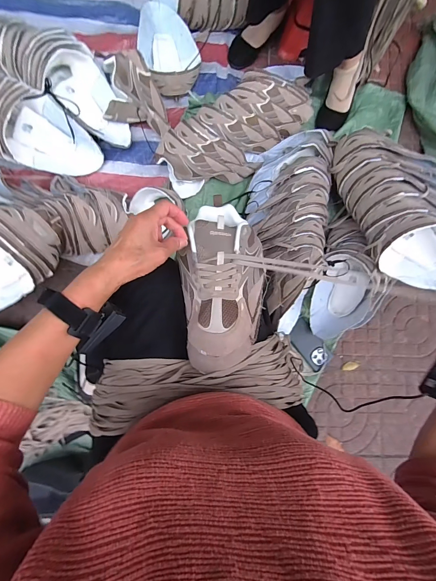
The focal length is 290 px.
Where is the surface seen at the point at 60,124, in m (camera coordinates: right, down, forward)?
(-0.394, -0.417, 0.729)

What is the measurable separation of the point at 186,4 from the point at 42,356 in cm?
98.0

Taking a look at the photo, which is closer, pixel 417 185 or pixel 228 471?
pixel 228 471

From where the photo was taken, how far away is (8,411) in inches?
10.90

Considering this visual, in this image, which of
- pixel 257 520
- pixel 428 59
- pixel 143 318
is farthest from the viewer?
pixel 428 59

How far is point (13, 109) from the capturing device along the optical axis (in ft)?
2.229

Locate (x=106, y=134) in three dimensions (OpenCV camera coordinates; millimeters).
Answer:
(-305, -426, 796)

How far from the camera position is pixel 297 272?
1.631 feet

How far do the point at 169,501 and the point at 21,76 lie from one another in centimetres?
93.3

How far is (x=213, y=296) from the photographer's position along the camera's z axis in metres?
0.442

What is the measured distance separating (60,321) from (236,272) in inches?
9.88

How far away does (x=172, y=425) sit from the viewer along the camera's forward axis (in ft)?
1.088

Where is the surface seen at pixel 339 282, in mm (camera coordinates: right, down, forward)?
(337, -23, 811)

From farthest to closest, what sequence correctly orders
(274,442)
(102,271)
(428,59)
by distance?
(428,59)
(102,271)
(274,442)

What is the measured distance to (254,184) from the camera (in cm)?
85.0

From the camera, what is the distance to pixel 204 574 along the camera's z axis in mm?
163

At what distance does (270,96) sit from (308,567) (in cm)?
88.6

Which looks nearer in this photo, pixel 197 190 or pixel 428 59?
pixel 197 190

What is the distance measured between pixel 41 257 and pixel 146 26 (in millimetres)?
691

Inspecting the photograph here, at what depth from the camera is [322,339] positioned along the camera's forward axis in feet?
2.735

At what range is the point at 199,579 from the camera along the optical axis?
0.160 metres

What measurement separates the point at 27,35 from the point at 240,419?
0.940 meters

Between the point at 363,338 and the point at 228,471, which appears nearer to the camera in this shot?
the point at 228,471
